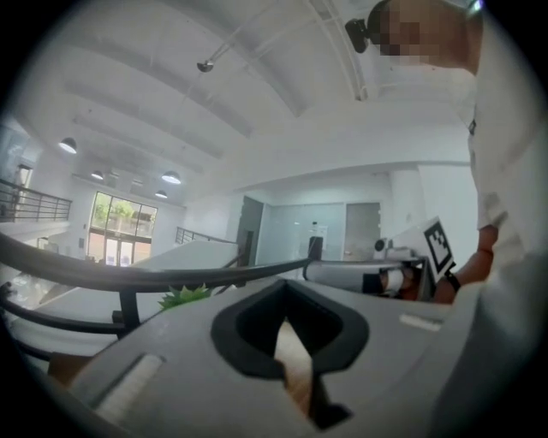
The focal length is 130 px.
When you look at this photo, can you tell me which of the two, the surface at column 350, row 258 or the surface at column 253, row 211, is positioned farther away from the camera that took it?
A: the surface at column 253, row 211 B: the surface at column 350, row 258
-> A
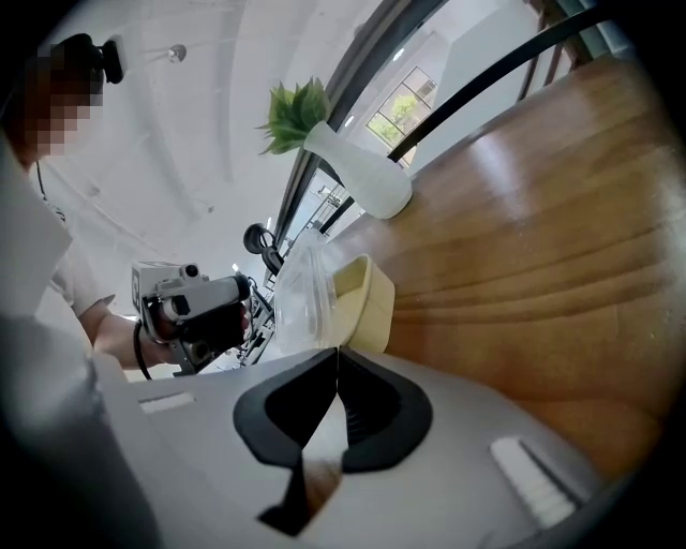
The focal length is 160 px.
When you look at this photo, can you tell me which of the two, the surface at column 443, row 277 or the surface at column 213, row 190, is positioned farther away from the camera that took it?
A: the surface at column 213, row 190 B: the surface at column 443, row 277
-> A
